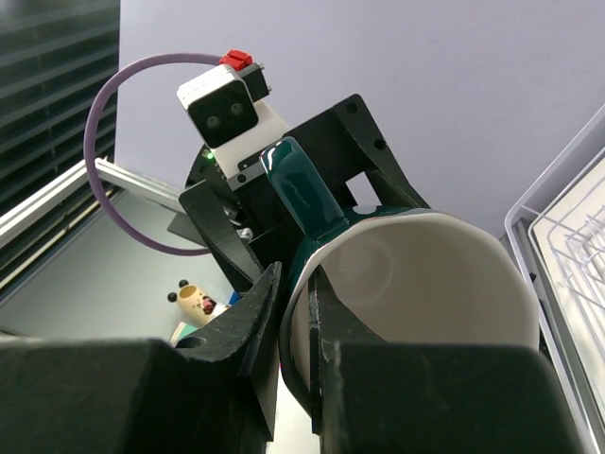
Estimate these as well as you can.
- Measure how far the spot at x=119, y=302 and the spot at x=295, y=49 are from each other. Use cm. Reply in plain English.
- The distance separating the spot at x=119, y=302 and the spot at x=295, y=49 is roughly 303.4 cm.
- In this picture, how far from the camera is the spot at x=35, y=298 in cm? Reply in plain English.
- The z-distance from the camera to the spot at x=35, y=298 is 299.2 cm.
- Let me know the depth of the spot at x=119, y=302. Use cm. Reply in plain English.
- In camera coordinates, the spot at x=119, y=302 has a depth of 306.9 cm.
- What distance separates the spot at x=8, y=130 from the spot at x=35, y=298 in cm? Reply in plain English.
- Measured point to point, the spot at x=8, y=130 and the spot at x=35, y=298 are 135.0 cm apart.
- What's the distance from my viewpoint to the spot at x=454, y=52 in cm? Reply in plain English.
- From the lens, the spot at x=454, y=52 is about 58.7 cm away.
